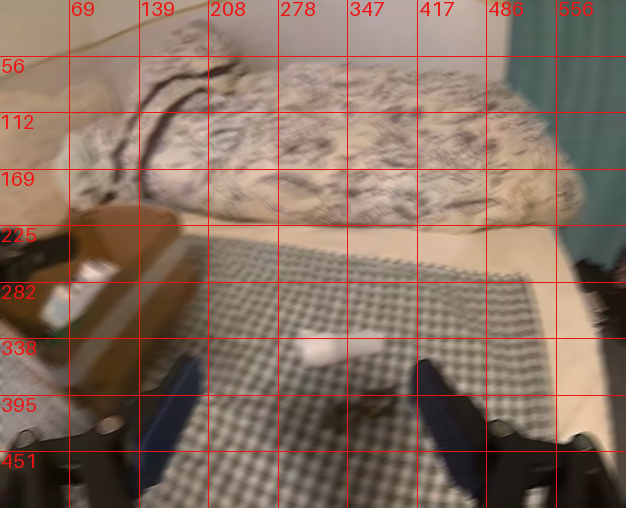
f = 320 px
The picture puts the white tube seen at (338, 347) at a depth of 14.8 inches.
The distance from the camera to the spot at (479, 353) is 14.4 inches.
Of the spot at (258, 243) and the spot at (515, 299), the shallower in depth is the spot at (515, 299).
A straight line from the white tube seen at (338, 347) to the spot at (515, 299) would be 11.3 inches long.
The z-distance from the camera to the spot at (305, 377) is 14.9 inches.
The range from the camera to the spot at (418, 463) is 10.8 inches.
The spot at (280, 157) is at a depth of 23.7 inches.
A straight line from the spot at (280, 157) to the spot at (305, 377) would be 16.1 inches long.
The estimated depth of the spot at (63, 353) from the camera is 9.3 inches.
